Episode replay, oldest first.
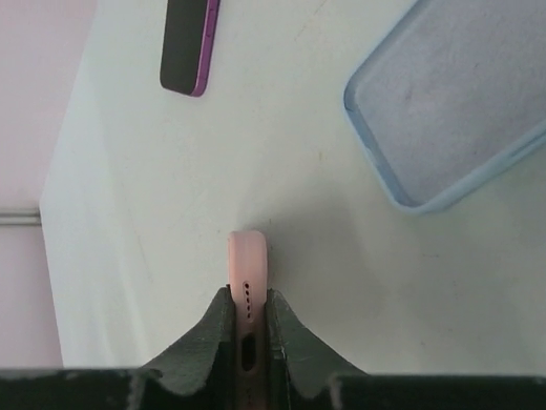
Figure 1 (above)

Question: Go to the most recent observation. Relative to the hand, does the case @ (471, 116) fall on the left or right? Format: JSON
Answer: {"answer": "right"}

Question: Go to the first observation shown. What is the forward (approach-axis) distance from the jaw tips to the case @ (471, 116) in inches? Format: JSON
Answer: {"answer_in": 2.1}

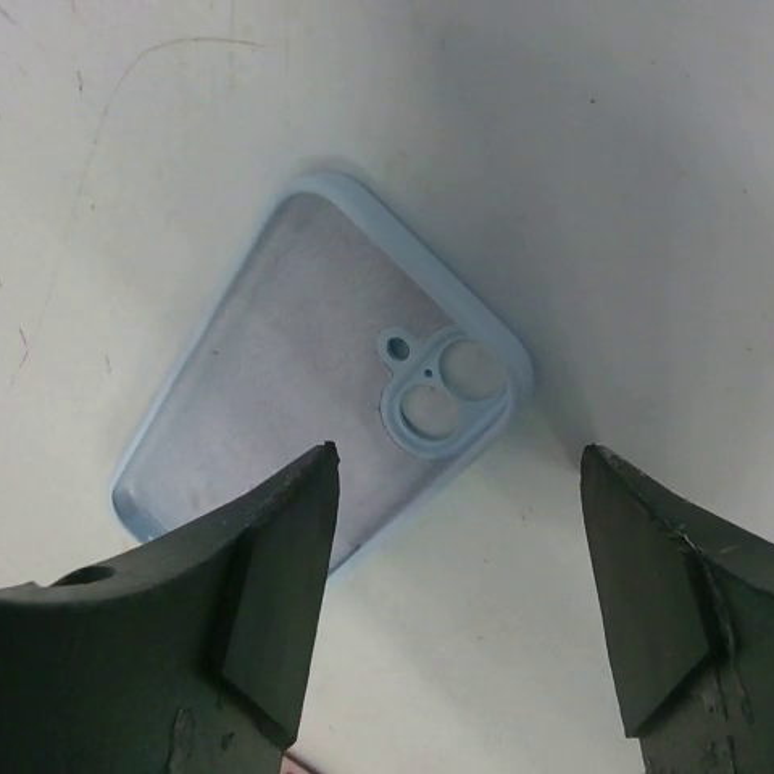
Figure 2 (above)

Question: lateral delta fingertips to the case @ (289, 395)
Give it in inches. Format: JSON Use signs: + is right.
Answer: {"right_in": -1.9}

